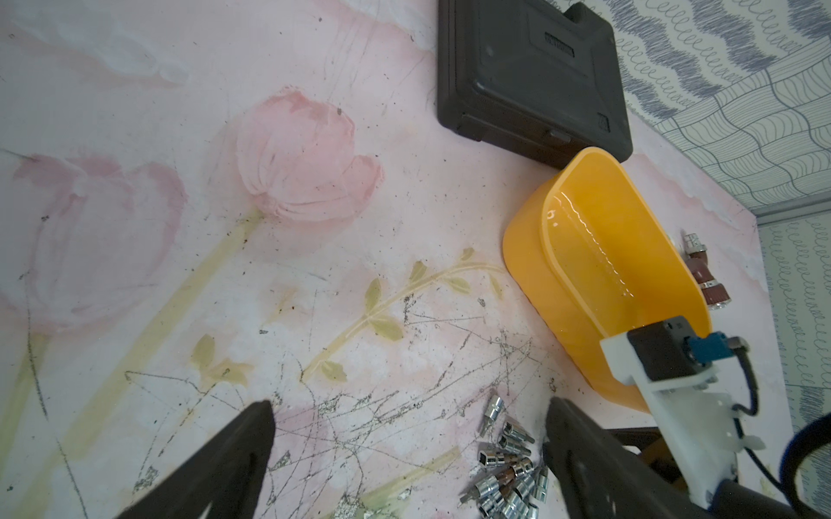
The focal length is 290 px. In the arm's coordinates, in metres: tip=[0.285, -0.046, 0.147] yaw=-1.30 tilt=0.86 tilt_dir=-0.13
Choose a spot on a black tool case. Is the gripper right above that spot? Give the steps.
Black tool case: pixel (529, 72)
Spot straight below the gripper: (334, 382)
Error right in the picture ≈ 0.148 m
Error up in the picture ≈ 0.254 m
Picture right, in the arm's axes = (cos(yaw), sin(yaw)) = (cos(-1.30), sin(-1.30)) = (0.267, -0.964)
Picture up, in the arm's axes = (-sin(yaw), cos(yaw)) = (0.964, 0.267)
Move = error right × picture right + error up × picture up = 0.148 × (0.267, -0.964) + 0.254 × (0.964, 0.267) = (0.284, -0.075) m
New position = tip + move = (0.285, -0.046) + (0.284, -0.075) = (0.569, -0.121) m
Length of the move = √(0.284² + (-0.075)²) = 0.294 m
Lined up (within 0.02 m)? 0.294 ≥ 0.02, so no
